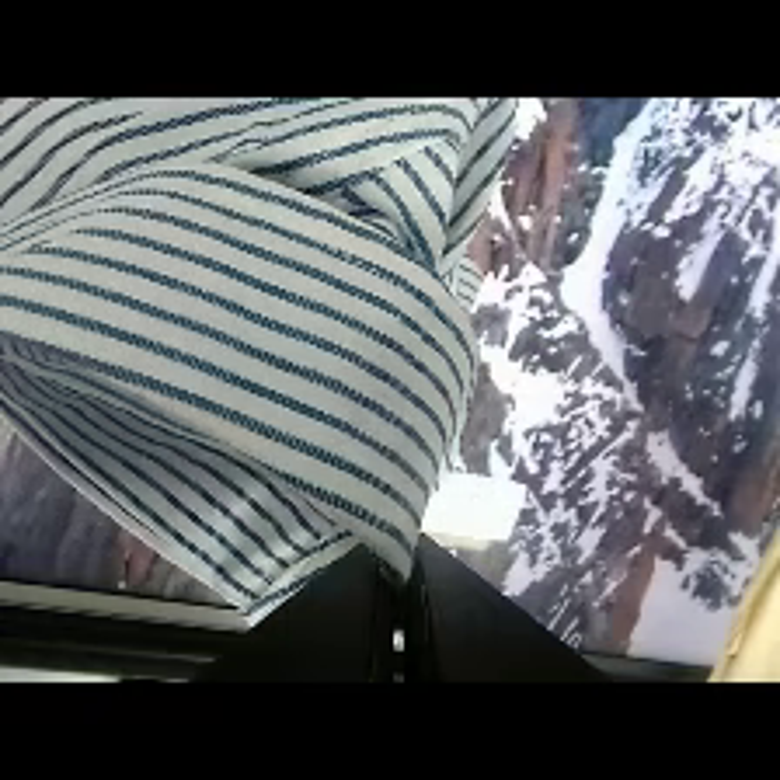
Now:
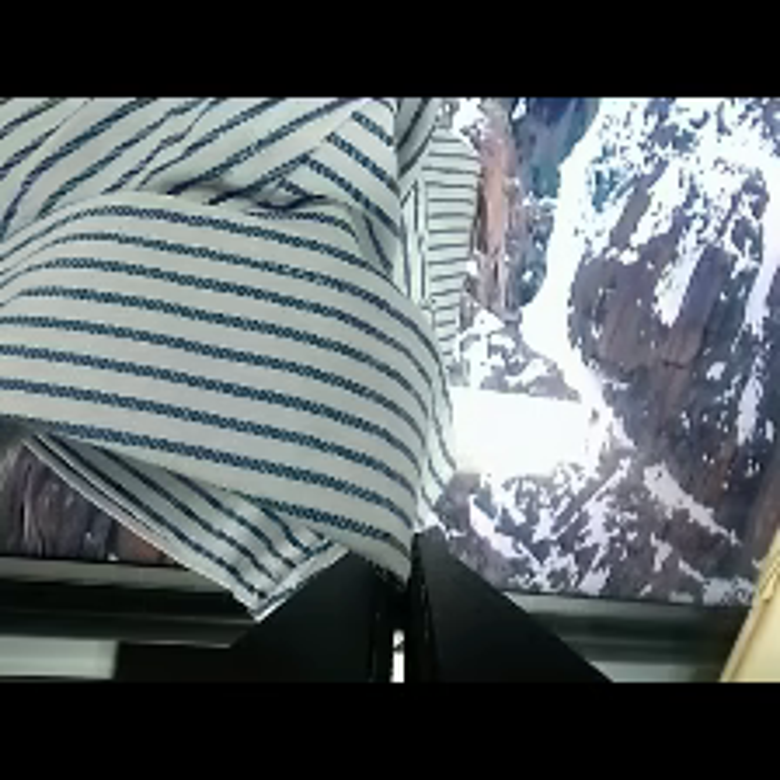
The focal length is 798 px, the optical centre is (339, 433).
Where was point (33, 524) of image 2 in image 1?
[67, 551]
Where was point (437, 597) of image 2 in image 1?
on the gripper
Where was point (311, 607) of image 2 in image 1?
on the gripper
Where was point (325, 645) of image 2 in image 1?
on the gripper
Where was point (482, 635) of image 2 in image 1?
on the gripper
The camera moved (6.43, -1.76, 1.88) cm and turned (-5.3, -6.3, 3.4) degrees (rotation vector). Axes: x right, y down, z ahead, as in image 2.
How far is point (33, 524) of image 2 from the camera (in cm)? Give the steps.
Same point in image 1: (67, 551)
Lens distortion: small
Corrected for the turn = (67, 551) rotated by (5.3, 6.3, -3.4) degrees = (169, 487)
Shift in x = 169 - 33 = 136 px
Pixels from centre = 169 - 339 = -170 px
Depth = (focal length * move right - pixels from centre * move ahead) / shift = (798 * 6.43 - (-170) * 1.88) / 136 = (5131.14 - (-319.6)) / 136 = 5450.74 / 136 = 40.1 cm
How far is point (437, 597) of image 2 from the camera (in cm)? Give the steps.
Same point in image 1: it moves with the camera, so can't triangulate
Depth by eye ~ 13.7 cm
